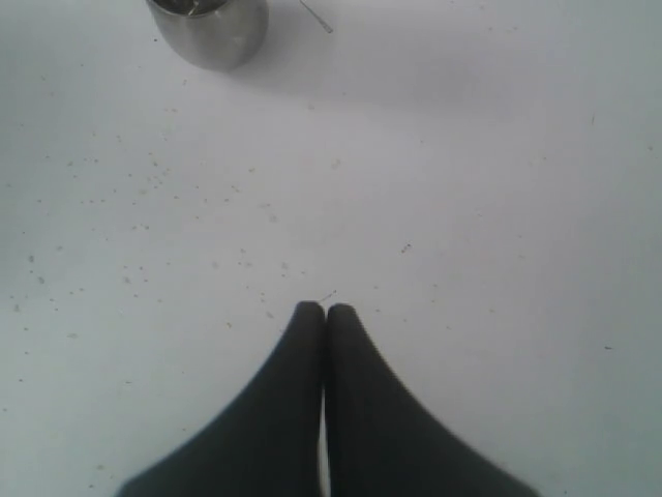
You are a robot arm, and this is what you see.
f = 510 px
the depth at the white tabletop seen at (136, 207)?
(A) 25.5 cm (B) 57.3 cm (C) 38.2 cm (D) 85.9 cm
C
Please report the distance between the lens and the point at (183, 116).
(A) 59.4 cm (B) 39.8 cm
B
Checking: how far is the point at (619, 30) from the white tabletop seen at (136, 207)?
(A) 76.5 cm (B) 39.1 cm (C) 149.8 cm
B
